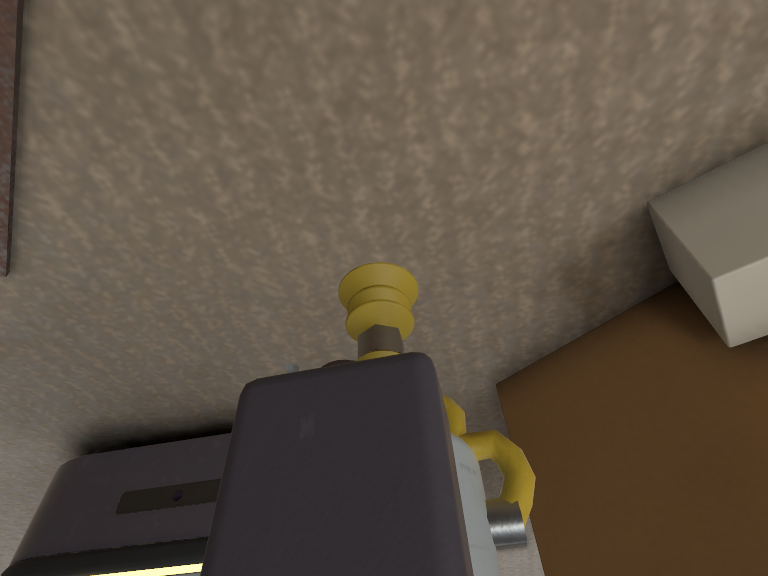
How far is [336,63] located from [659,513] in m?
0.395

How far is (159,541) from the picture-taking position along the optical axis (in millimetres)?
431

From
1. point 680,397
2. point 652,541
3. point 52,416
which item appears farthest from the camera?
point 52,416

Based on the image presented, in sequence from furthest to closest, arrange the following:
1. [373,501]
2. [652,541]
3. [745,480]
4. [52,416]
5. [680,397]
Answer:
[52,416] > [680,397] > [652,541] > [745,480] > [373,501]

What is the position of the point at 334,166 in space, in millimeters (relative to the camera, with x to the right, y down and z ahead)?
(-35, -86, 307)

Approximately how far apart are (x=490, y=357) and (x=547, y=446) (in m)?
0.103

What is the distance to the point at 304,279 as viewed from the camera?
38.3cm

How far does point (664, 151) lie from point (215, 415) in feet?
1.752

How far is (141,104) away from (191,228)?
96 mm

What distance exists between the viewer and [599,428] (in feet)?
1.299

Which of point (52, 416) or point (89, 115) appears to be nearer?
point (89, 115)

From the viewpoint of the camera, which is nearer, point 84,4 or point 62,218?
point 84,4

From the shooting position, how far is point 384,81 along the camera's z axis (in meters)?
0.268

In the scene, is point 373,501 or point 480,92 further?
point 480,92

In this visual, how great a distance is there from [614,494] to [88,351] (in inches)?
20.09

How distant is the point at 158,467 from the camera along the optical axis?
1.603 ft

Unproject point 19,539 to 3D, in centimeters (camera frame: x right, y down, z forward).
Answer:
(-69.9, 48.2, 83.3)

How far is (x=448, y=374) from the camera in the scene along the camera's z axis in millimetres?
496

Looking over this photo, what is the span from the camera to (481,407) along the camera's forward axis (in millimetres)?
550

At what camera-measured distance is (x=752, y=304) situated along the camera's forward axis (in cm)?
29.2

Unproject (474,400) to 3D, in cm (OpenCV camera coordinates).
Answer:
(11.2, 13.9, 53.8)

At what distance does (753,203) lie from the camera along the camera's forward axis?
0.287 m

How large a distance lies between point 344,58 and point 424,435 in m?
0.256
